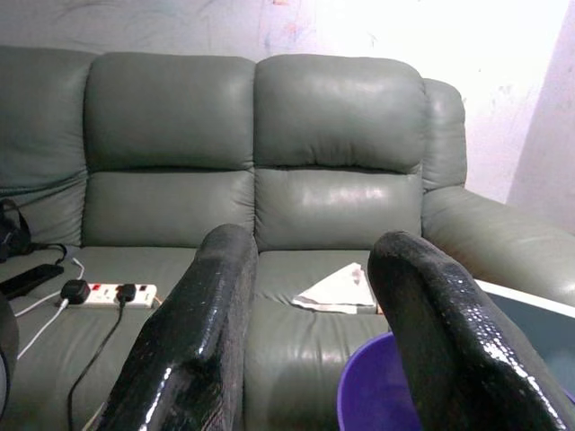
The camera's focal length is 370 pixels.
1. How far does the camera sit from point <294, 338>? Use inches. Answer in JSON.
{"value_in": 27.7}
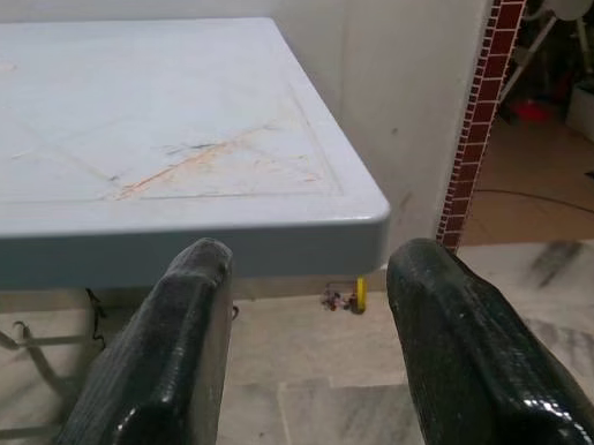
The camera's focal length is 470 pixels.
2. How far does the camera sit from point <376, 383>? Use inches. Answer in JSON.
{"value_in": 42.2}
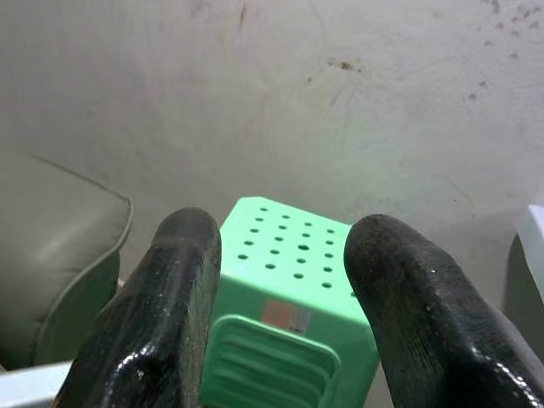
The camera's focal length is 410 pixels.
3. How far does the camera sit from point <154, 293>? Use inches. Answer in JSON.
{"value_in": 2.5}
